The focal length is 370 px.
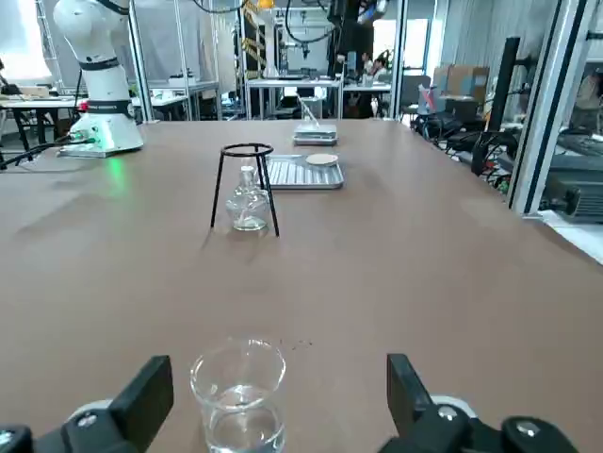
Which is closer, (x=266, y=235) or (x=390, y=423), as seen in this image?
(x=390, y=423)

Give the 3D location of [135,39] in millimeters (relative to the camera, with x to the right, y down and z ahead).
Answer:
(-743, -837, 1605)

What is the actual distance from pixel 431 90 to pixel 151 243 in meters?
1.40

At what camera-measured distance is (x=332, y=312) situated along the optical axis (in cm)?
39.1

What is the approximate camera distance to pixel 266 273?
0.46 m

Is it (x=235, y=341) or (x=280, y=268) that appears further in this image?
(x=280, y=268)

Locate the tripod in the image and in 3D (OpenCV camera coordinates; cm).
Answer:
(270,197), at (-4.8, -4.6, 55.5)

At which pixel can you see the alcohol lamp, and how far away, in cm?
[250,209], 56.8 cm

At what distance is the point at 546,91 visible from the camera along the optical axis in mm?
545

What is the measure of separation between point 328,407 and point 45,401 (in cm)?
22.5

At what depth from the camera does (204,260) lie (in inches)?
19.53

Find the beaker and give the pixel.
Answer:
(240,394)

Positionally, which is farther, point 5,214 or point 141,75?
point 141,75

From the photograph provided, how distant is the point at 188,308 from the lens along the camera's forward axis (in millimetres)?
399

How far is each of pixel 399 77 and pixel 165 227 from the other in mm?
1371

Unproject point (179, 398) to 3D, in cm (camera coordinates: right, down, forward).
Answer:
(-9.9, 13.7, 29.1)

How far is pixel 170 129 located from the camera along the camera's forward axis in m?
1.50

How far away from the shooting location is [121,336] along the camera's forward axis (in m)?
0.36

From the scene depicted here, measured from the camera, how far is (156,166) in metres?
0.95

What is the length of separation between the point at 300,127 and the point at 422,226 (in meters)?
0.78
